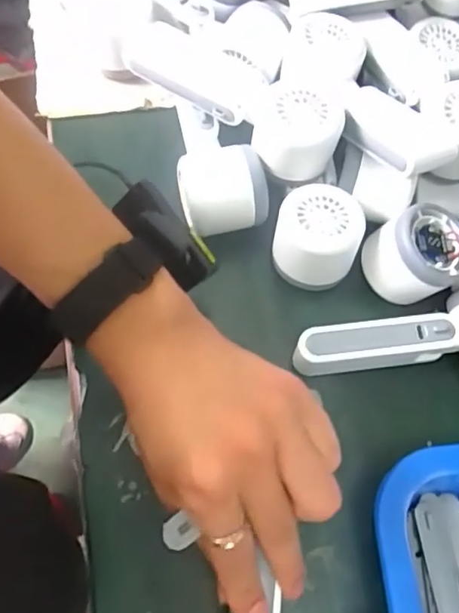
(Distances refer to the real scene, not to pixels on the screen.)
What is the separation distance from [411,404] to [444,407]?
22 mm

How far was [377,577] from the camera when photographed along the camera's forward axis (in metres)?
0.355

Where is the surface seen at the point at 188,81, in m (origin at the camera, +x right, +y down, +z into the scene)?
(-0.029, -0.159, 0.391)

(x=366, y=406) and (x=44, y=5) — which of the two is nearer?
(x=366, y=406)

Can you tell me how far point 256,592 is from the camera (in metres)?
0.288

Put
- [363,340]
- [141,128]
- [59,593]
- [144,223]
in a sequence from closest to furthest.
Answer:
[59,593], [144,223], [363,340], [141,128]

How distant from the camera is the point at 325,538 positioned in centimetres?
35.6

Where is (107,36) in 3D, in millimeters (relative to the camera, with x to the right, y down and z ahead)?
(-101, -222, 457)

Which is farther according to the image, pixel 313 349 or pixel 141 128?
pixel 141 128

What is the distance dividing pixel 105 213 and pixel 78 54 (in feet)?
0.793

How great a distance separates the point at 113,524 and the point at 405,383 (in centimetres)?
20.5

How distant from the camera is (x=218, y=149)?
406mm

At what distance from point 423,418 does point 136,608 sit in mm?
210

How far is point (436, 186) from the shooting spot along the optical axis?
416 mm

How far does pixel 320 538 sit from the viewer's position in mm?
356

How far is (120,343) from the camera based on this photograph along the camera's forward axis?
296 mm

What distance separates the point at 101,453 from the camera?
1.193 feet

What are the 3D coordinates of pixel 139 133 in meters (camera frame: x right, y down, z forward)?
(-0.076, -0.147, 0.478)

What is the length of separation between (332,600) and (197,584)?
0.259ft

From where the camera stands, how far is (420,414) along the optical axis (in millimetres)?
386

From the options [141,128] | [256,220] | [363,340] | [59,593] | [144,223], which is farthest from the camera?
[141,128]

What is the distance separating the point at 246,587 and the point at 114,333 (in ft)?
0.449

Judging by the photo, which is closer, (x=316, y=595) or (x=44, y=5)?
(x=316, y=595)
